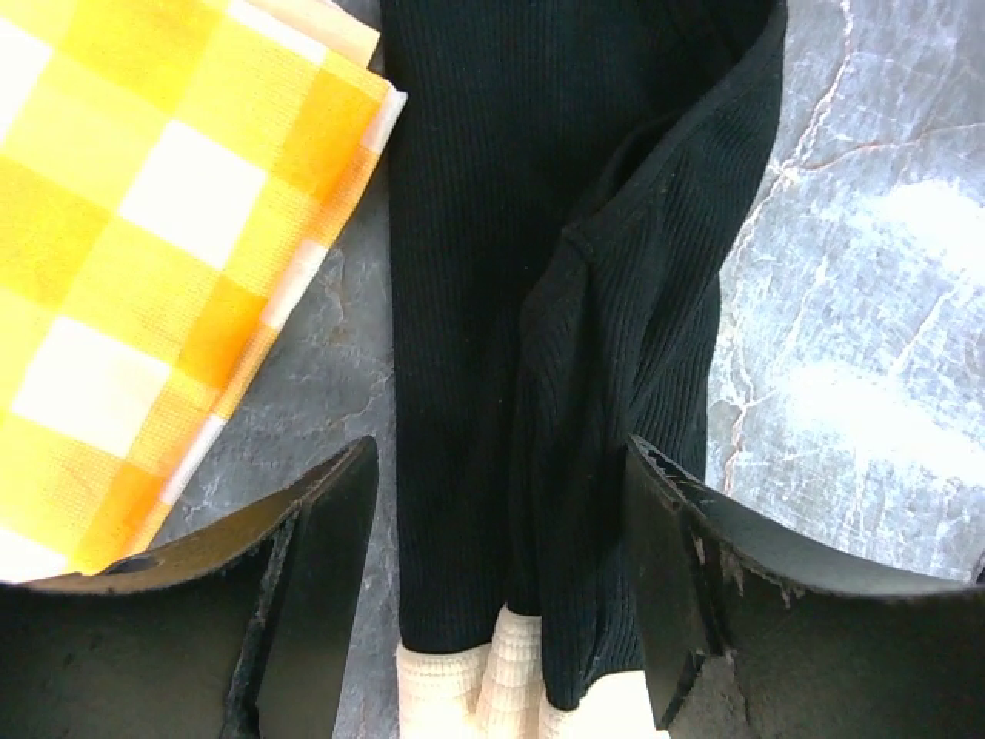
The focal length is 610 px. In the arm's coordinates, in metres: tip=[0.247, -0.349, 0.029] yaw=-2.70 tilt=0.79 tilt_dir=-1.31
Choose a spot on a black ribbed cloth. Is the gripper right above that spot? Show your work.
Black ribbed cloth: at (579, 145)
Spot straight below the gripper: (491, 443)
Offset right in the picture ≈ 0.023 m
Offset up in the picture ≈ 0.075 m
Picture right, in the arm's axes = (cos(yaw), sin(yaw)) = (cos(-2.70), sin(-2.70)) = (-0.904, -0.427)
Picture up, in the arm's axes = (-sin(yaw), cos(yaw)) = (0.427, -0.904)
Move = offset right × picture right + offset up × picture up = 0.023 × (-0.904, -0.427) + 0.075 × (0.427, -0.904) = (0.011, -0.078) m
New position = tip + move = (0.247, -0.349) + (0.011, -0.078) = (0.258, -0.427) m
Distance to move = √(0.011² + (-0.078)²) = 0.079 m
Lined up (within 0.02 m)? 0.079 ≥ 0.02, so no
